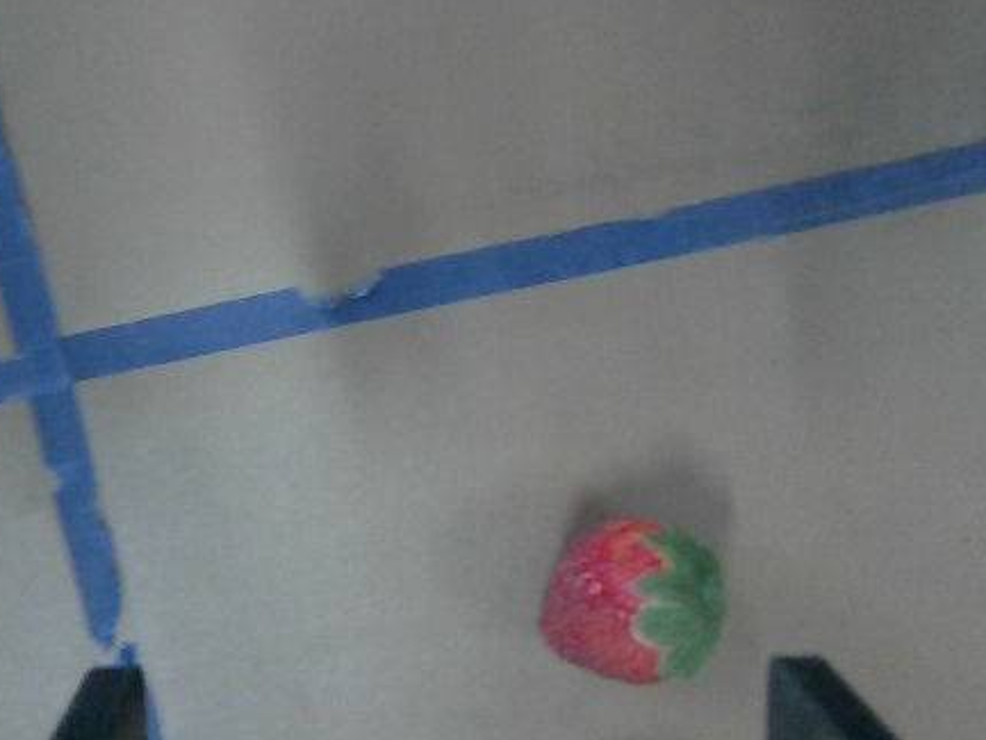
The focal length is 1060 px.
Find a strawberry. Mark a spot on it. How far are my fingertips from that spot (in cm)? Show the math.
Where the fingertips would meet: at (449, 689), depth ≈ 16.0 cm
Strawberry: at (631, 613), depth ≈ 19.4 cm
Ahead = object depth - fingertip depth = 19.4 - 16.0 = 3.4 cm
Right of the fingertips ≈ 3.6 cm
Down from the fingertips ≈ -0.2 cm
Straight-line distance = √(ahead² + right² + down²) = √(3.4² + 3.6² + (-0.2)²) = 5.0 cm
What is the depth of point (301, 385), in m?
0.216
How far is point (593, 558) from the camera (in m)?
0.201
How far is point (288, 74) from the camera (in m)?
0.204
